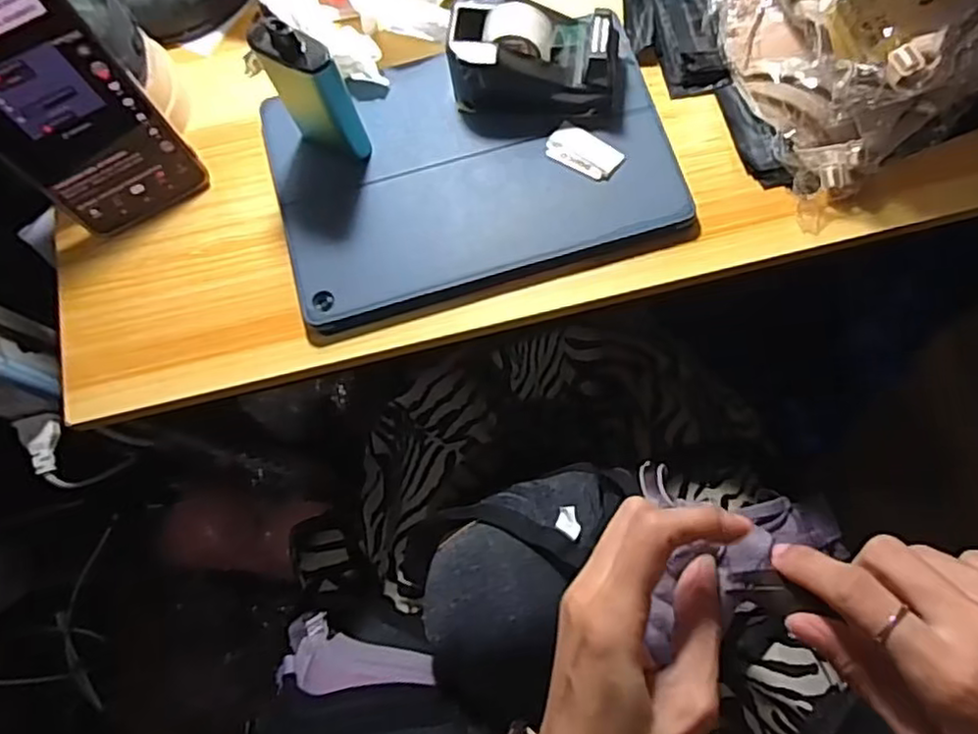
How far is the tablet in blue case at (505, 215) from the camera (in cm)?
42.0
